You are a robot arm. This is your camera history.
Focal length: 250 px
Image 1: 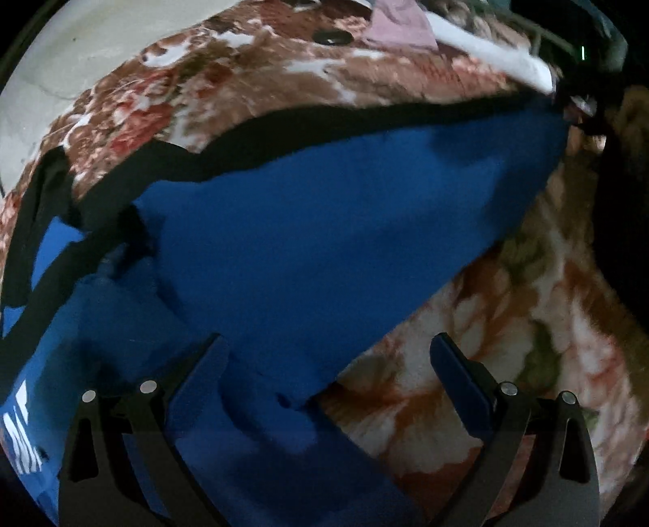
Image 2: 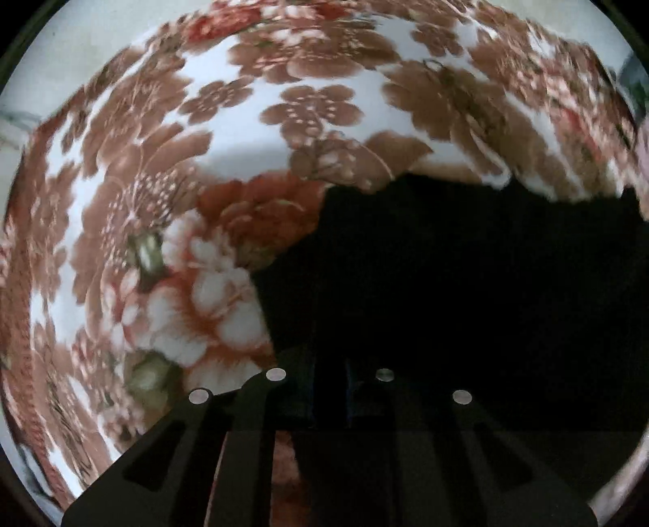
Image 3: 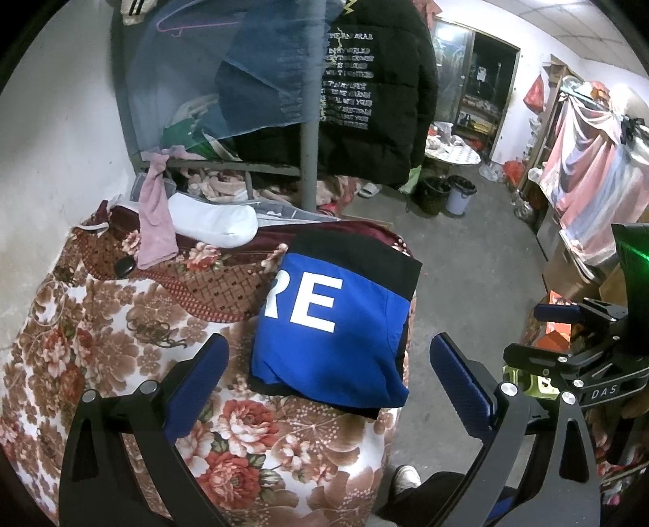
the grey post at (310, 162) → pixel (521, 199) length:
2.82m.
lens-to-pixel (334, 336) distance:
0.42m.
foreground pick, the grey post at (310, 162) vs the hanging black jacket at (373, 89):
The hanging black jacket.
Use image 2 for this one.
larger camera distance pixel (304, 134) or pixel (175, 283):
Pixel (304, 134).
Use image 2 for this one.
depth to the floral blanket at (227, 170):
0.18m.
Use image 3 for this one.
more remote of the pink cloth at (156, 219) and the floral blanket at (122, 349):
The pink cloth.
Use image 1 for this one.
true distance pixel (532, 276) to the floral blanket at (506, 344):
0.06m.
